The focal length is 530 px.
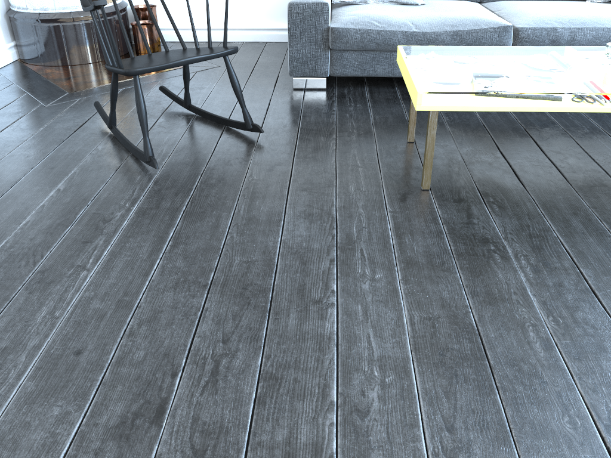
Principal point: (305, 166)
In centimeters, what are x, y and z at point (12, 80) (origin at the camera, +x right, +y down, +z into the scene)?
(-177, -52, 317)

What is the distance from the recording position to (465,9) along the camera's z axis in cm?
300

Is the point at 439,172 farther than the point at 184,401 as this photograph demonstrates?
Yes

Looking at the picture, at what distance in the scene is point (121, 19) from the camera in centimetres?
235

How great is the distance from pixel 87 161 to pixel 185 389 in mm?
1300

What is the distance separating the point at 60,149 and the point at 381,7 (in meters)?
1.90

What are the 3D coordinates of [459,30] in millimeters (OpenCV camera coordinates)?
(800, -710, 2734)

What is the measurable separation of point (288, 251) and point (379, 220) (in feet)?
1.12

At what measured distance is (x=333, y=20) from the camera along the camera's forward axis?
9.40ft

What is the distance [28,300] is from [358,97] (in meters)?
1.90

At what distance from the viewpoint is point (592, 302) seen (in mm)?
1378

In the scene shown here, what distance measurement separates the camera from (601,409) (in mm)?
1086

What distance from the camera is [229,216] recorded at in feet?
5.80

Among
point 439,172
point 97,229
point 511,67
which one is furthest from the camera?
point 511,67

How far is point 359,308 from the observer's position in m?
1.36

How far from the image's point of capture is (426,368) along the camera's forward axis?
119 cm

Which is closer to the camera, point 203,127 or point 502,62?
point 203,127

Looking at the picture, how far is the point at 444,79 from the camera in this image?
1014cm

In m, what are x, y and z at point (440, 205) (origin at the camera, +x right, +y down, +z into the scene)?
(0.47, 0.14, 1.82)

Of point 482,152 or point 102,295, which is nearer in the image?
point 102,295

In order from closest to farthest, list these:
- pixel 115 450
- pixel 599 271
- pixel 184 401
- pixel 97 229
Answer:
pixel 115 450
pixel 184 401
pixel 599 271
pixel 97 229

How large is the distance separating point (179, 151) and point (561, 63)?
904cm

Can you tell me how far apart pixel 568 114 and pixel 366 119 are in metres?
1.00
